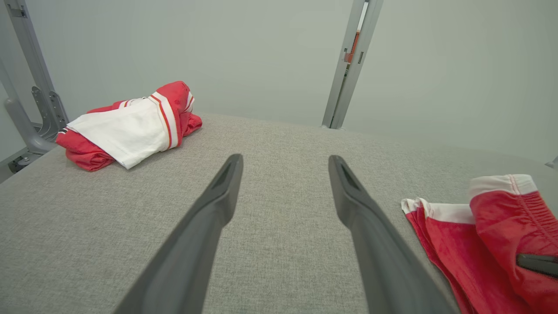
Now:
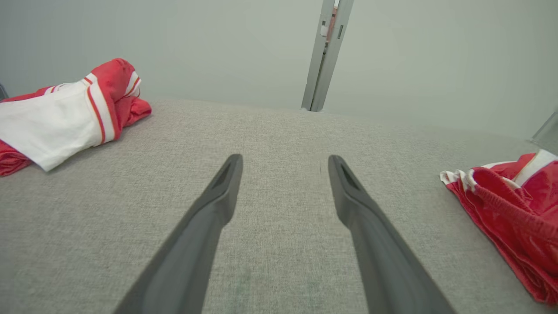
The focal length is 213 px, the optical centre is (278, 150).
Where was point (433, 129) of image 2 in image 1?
[448, 149]
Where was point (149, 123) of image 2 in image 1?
[201, 134]
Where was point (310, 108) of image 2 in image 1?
[330, 125]
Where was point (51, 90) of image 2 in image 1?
[124, 104]
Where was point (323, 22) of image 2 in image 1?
[345, 49]
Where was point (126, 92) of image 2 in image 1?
[185, 109]
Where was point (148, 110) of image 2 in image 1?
[200, 124]
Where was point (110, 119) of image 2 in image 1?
[176, 130]
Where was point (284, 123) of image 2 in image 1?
[312, 139]
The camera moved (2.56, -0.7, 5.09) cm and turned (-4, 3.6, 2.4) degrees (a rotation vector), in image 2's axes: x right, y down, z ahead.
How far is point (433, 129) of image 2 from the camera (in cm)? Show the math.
Match in image 1: (448, 149)
Lens distortion: small
Without the rotation = (448, 149) rotated by (4, -3.6, -2.4) degrees = (427, 128)
Shift in x = 427 - 433 = -6 px, too small to triangulate
Depth by eye ≈ 42.5 cm
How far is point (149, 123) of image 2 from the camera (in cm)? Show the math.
Match in image 1: (201, 134)
Lens distortion: small
Without the rotation = (201, 134) rotated by (4, -3.6, -2.4) degrees = (184, 122)
Shift in x = 184 - 149 = 35 px
Pixels from centre = 184 - 278 = -94 px
Depth = (focal length * move right - pixels from centre * move ahead) / shift = (213 * 2.56 - (-94) * 5.09) / 35 = (545.28 - (-478.46)) / 35 = 1023.74 / 35 = 29.2 cm
